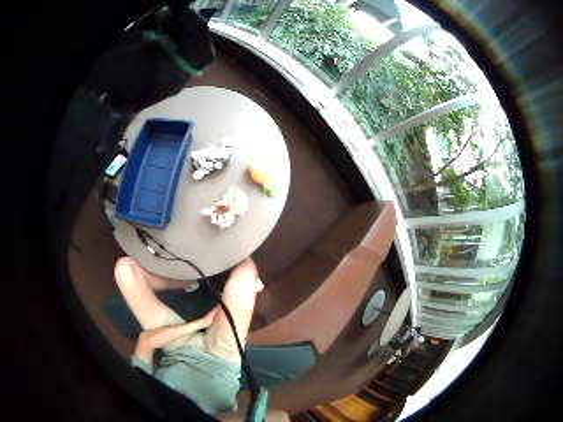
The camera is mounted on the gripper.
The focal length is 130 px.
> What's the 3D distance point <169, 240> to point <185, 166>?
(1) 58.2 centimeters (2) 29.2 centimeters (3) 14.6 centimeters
2
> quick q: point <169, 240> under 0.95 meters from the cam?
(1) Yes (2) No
1
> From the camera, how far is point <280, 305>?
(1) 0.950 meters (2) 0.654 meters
2
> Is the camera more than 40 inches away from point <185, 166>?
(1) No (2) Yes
1
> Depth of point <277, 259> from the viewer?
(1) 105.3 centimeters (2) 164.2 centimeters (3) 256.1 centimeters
1
